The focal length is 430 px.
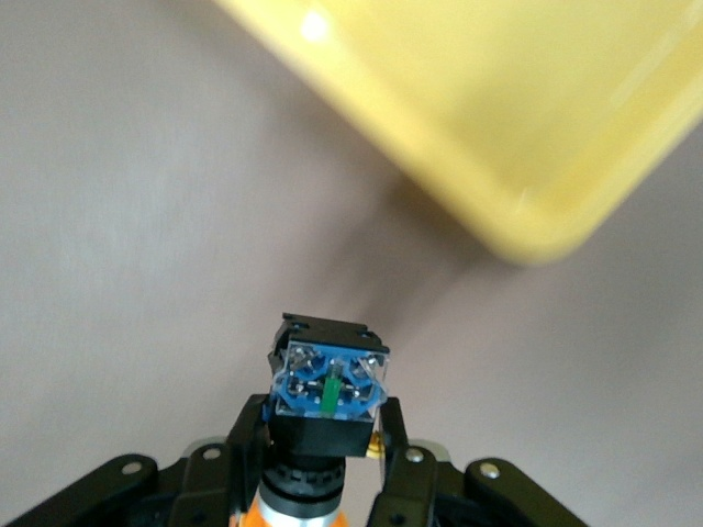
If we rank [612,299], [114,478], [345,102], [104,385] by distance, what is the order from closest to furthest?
[114,478] → [345,102] → [104,385] → [612,299]

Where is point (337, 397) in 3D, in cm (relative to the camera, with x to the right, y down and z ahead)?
(-0.5, 4.2, 13.6)

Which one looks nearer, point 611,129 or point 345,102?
point 345,102

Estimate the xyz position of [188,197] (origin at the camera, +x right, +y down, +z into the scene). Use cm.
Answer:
(-8.7, -3.6, 22.2)

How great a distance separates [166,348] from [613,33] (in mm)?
299

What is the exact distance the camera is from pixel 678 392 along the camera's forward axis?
0.29m

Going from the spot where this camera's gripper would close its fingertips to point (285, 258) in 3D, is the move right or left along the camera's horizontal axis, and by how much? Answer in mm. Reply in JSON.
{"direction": "left", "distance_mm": 28}

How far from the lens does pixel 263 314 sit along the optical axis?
9.62 inches

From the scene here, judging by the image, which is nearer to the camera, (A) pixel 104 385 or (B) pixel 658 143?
(B) pixel 658 143

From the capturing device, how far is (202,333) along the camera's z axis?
24.3 cm

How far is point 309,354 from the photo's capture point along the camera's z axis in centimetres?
13.6

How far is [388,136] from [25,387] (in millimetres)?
244

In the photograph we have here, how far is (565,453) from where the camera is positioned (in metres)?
0.30

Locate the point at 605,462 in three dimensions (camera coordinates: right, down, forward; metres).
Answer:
(0.182, 0.143, 0.304)

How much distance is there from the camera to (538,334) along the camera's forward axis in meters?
0.27

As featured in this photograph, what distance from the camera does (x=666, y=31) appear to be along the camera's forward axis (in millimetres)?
226

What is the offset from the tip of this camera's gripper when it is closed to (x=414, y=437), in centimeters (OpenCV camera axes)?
(5.1, 5.4, 11.6)

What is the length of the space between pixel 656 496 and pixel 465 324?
221mm

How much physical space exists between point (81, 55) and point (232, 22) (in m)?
0.07

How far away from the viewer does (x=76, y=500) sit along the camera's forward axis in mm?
98

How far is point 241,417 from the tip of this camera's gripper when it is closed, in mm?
37

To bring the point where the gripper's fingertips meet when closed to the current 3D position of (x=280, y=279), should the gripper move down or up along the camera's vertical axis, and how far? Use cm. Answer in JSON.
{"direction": "up", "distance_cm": 5.2}

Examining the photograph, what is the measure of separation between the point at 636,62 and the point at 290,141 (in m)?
0.19

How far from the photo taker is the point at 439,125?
0.740ft

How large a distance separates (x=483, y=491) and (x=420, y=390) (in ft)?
0.56

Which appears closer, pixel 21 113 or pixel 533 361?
pixel 21 113

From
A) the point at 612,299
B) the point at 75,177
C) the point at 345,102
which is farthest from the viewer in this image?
the point at 612,299
